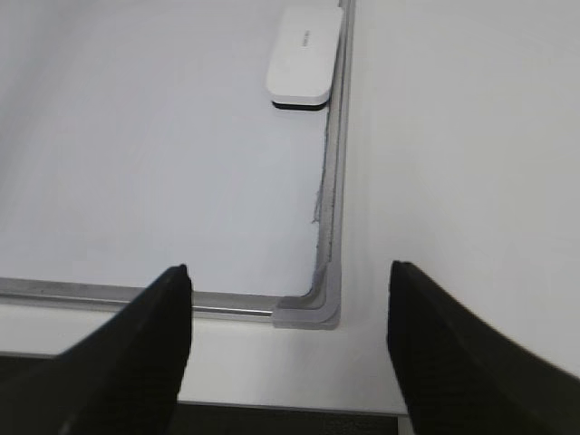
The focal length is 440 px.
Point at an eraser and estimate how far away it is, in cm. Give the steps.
Position in the image: (305, 56)
Opposite edges: (273, 47), (335, 58)
Size in the image = sqrt((335 - 273)^2 + (58 - 47)^2) = 63 px
Physical size ≈ 6.4 cm
Distance from the camera = focal length * physical size / size in the image = 440 * 6.4 / 63 = 44.7 cm
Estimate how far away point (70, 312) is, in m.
0.334
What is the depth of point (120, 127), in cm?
43.1
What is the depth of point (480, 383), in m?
0.071
